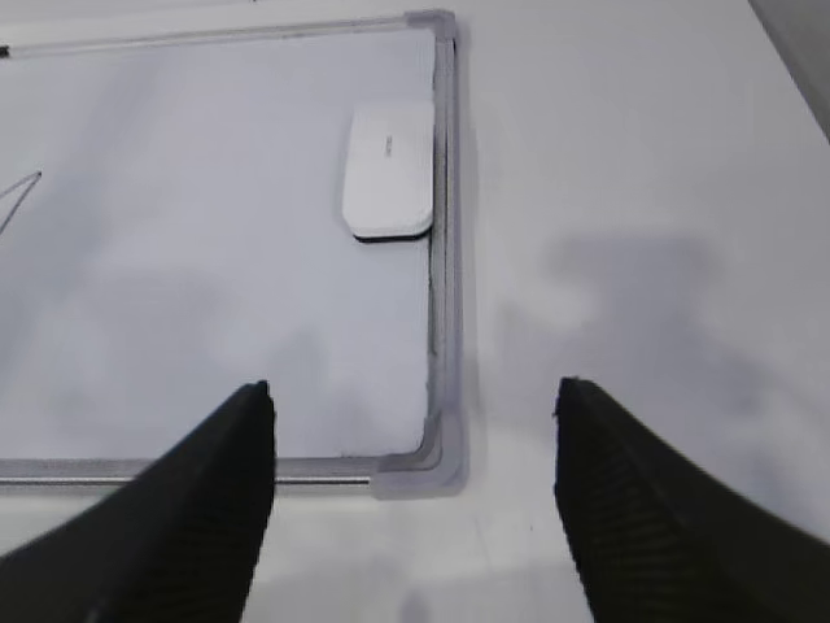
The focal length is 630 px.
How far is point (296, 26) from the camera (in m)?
0.62
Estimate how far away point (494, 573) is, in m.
0.32
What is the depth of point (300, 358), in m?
0.39
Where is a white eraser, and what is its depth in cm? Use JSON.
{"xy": [387, 187], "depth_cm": 43.0}
